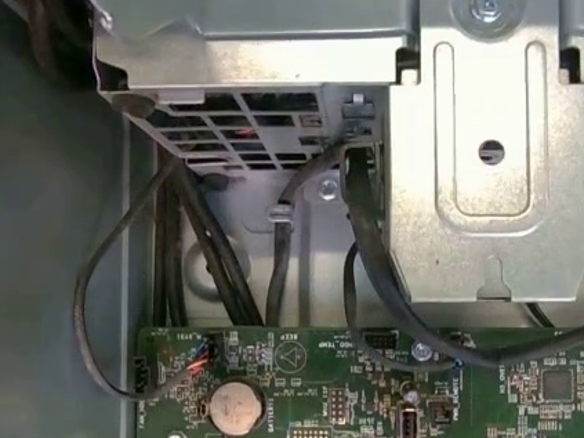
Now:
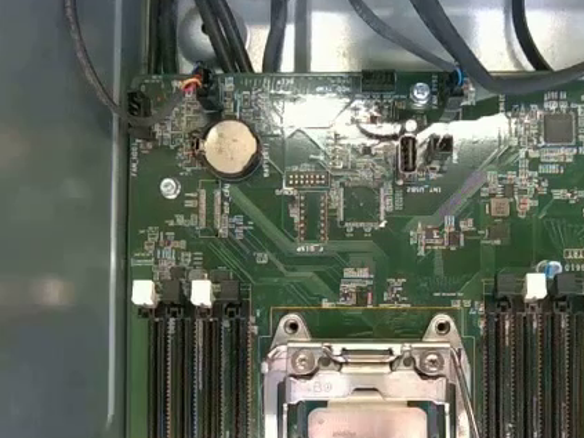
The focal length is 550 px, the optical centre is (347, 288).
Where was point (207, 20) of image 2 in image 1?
[211, 261]
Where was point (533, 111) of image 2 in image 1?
[533, 367]
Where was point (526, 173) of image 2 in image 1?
[525, 430]
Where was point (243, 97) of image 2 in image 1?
[247, 351]
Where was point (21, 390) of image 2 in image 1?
out of view
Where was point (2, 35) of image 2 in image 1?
[15, 412]
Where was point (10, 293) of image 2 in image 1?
out of view
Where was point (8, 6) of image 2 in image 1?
[22, 378]
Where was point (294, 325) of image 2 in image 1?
out of view
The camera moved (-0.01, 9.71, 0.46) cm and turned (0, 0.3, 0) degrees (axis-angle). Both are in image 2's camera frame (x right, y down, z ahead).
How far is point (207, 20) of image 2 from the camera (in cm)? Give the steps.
Match in image 1: (211, 261)
Lens distortion: small
Without the rotation = (211, 261) rotated by (0, -0.3, 0) degrees = (208, 261)
Disparity in y = 261 - 20 = 241 px
Pixels from centre = 261 - 288 = -27 px
Depth = (focal length * move down - pixels from centre * move ahead) / disparity = (550 * 9.71 - (-27) * 0.46) / 241 = (5340.5 - (-12.42)) / 241 = 5352.92 / 241 = 22.2 cm
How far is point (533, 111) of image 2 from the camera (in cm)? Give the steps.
Match in image 1: (533, 367)
Lens distortion: small
Without the rotation = (533, 367) rotated by (0, -0.3, 0) degrees = (530, 367)
Disparity in y = 367 - 111 = 256 px
Pixels from centre = 367 - 288 = 79 px
Depth = (focal length * move down - pixels from centre * move ahead) / disparity = (550 * 9.71 - 79 * 0.46) / 256 = (5340.5 - 36.34) / 256 = 5304.16 / 256 = 20.7 cm
